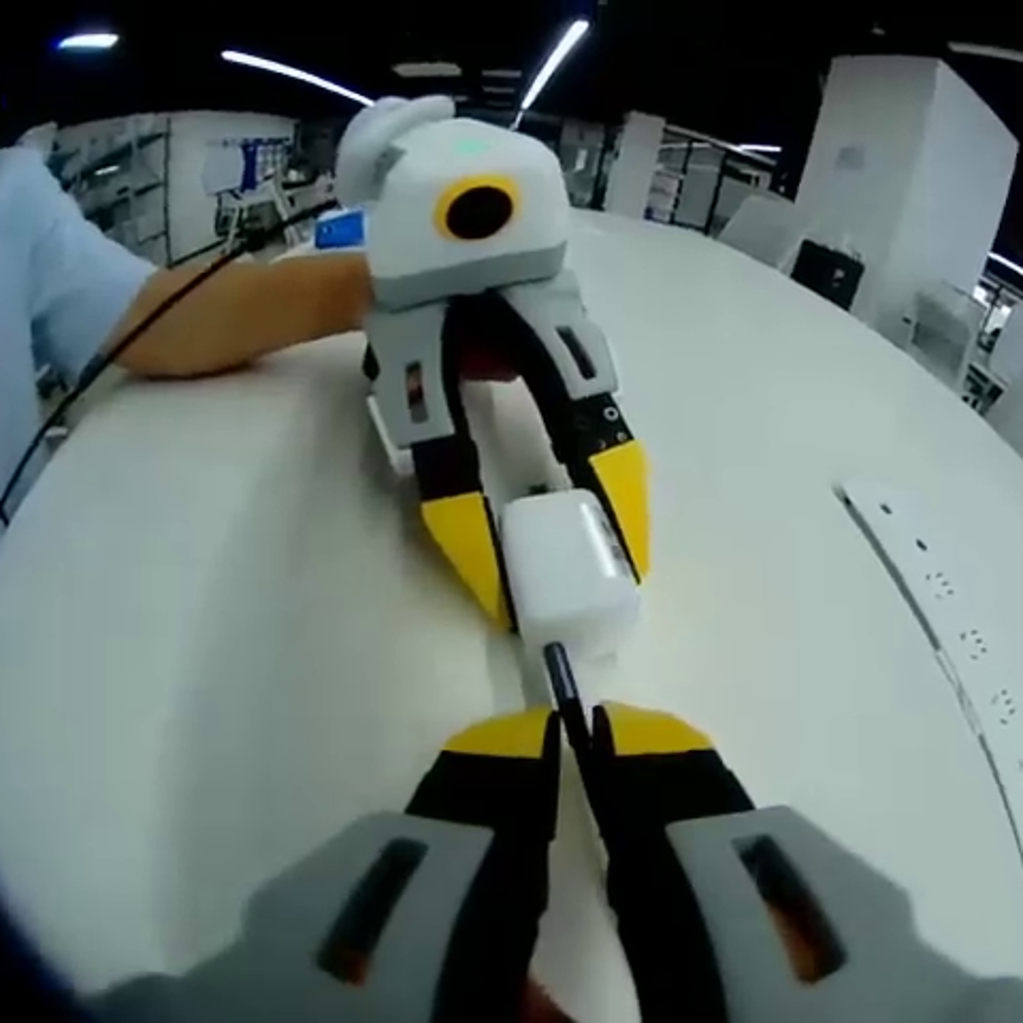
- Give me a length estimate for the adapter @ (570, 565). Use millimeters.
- It comes to about 56mm.
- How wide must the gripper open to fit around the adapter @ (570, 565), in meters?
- About 0.036m across.
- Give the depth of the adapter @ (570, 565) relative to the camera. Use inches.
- Around 5.4in.
